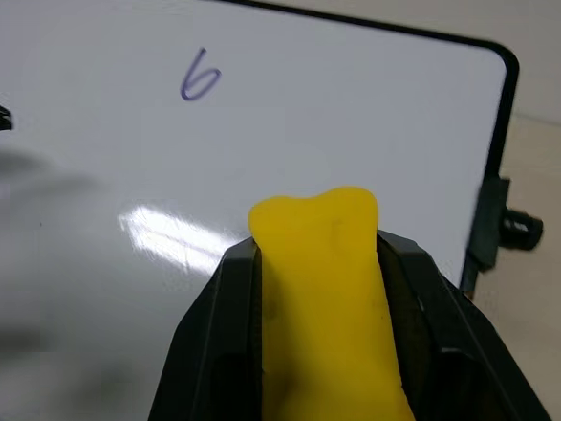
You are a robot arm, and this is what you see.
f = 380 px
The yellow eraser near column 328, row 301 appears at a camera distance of 3.4 inches.
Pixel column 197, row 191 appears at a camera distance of 5.8 inches.
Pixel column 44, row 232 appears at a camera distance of 5.8 inches.
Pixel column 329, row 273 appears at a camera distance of 3.5 inches.
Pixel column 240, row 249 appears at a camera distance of 3.7 inches.
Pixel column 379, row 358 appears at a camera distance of 3.1 inches.
